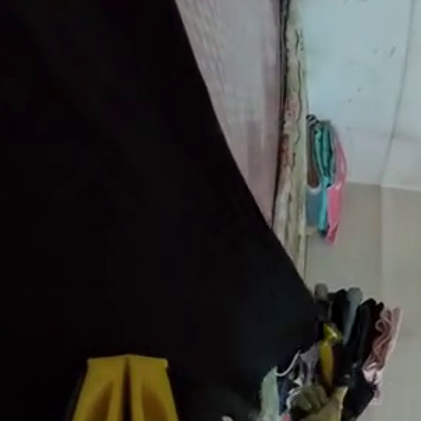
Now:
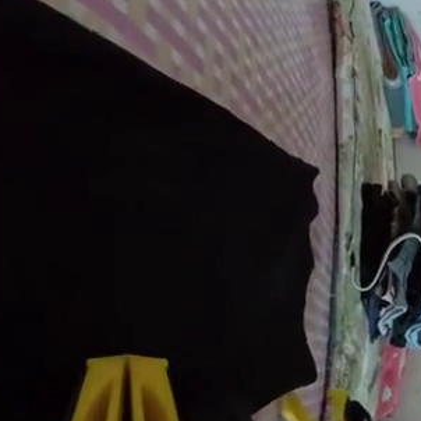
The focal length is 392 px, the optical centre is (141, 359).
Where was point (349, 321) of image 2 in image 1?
[268, 399]
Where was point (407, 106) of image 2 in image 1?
[323, 209]
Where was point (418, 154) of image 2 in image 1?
[326, 250]
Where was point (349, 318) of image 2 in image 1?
[268, 397]
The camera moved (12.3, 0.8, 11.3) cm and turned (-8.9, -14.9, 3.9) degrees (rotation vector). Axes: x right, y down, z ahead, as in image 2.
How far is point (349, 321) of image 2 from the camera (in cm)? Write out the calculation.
Same point in image 1: (268, 399)
Lens distortion: too large to triangulate
Estimated depth ≈ 61.6 cm
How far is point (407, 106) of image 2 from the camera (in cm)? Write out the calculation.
Same point in image 1: (323, 209)
Lens distortion: too large to triangulate
Estimated depth ≈ 119.2 cm
